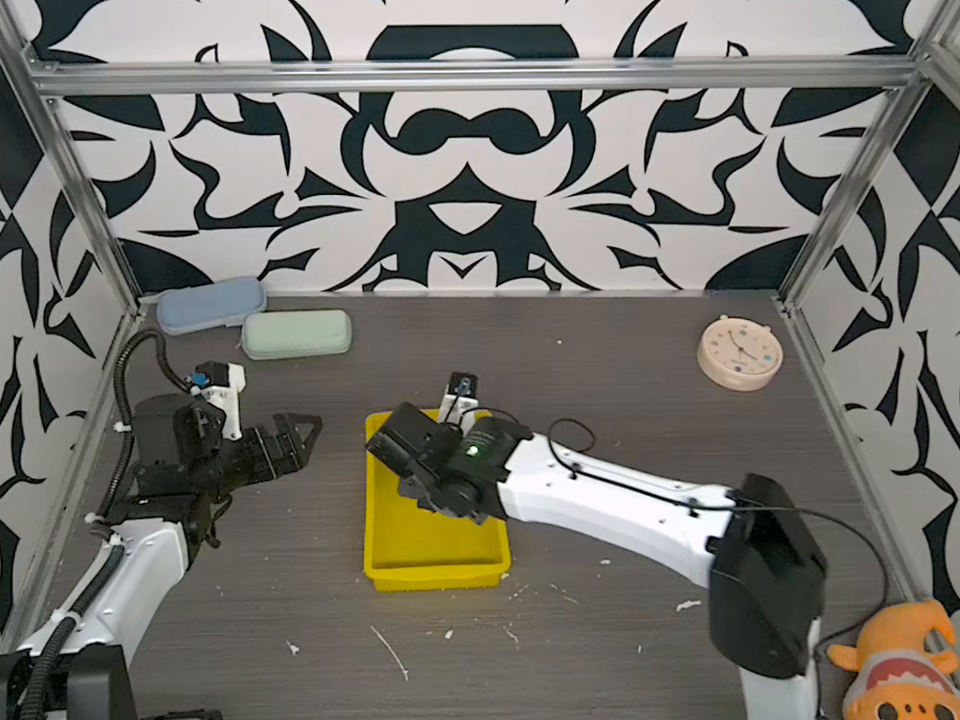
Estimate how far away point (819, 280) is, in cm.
120.9
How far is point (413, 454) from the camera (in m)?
0.657
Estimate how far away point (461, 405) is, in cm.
77.8
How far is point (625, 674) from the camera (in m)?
0.836
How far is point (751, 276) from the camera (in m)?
1.231
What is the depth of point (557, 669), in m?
0.844
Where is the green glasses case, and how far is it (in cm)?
(266, 337), 114.5 cm
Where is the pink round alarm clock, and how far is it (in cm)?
(738, 354), 112.2 cm
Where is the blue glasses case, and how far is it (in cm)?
(226, 302), 118.3 cm
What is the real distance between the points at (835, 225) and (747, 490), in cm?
82.1
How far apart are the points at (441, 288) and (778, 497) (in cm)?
83.1
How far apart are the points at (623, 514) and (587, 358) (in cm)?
63.6
